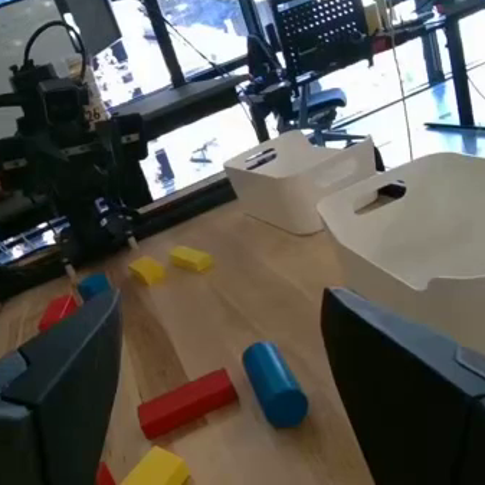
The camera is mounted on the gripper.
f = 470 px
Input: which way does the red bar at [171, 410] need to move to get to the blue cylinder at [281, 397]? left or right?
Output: Right.
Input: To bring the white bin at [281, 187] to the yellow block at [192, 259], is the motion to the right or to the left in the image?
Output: Left.
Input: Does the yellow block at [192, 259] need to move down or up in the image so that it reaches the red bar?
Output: Down.
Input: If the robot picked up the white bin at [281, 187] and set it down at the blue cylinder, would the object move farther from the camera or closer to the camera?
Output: Closer.
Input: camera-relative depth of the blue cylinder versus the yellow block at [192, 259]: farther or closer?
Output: Closer.
